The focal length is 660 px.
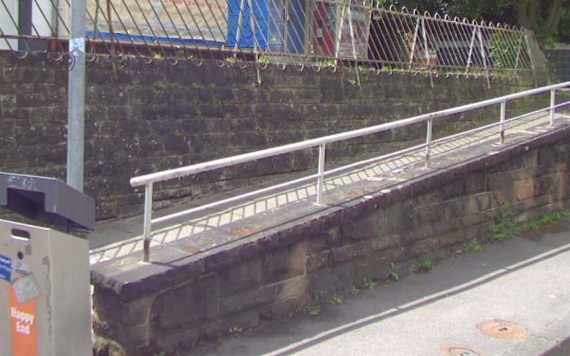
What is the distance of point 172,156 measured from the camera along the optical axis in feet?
21.4

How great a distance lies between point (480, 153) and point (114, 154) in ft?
10.7

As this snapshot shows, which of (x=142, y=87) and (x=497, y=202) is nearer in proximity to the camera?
(x=142, y=87)

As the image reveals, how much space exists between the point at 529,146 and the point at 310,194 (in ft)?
7.27

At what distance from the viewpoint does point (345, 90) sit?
29.3 ft

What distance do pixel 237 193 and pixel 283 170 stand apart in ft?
3.82

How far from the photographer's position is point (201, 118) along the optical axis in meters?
6.89

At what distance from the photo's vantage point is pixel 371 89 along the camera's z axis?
9.37 m

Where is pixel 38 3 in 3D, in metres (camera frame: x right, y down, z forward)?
(-4.43, -3.00, 11.10)

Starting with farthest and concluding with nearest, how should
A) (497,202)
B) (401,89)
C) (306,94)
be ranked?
(401,89) → (306,94) → (497,202)

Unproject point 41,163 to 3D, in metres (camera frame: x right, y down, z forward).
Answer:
(-2.07, -0.10, 5.39)

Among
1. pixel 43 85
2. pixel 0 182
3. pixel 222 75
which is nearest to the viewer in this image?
pixel 0 182

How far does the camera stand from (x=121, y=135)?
19.9 feet

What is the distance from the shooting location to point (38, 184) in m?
5.32

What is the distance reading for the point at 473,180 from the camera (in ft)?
20.2

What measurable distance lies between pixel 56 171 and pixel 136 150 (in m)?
0.89

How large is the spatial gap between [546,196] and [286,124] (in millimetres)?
2808

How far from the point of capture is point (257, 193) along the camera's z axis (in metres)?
6.79

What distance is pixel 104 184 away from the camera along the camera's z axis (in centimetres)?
588

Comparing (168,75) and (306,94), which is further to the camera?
(306,94)

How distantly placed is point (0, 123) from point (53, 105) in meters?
0.67

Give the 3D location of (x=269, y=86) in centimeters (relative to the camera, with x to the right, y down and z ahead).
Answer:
(-19, -103, 775)

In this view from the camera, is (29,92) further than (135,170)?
No
